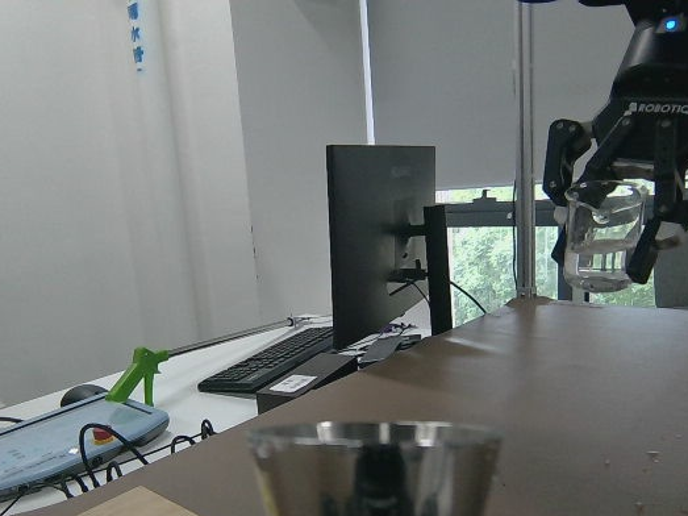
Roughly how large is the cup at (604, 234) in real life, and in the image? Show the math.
True span ≈ 7.1 cm
Edge pixels: (602, 291), (606, 181)
Span in the image = √((606 - 602)² + (291 - 181)²) = 110 px
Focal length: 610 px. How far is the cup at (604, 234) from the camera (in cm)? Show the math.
Distance = focal length · true span / span in the image = 610 · 7.1 / 110 = 39.4 cm
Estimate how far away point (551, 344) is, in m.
1.021
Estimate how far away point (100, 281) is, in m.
2.668
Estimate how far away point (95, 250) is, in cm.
263.6
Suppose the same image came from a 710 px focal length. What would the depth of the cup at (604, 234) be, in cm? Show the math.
Distance = focal length · true span / span in the image = 710 · 7.1 / 110 = 45.8 cm
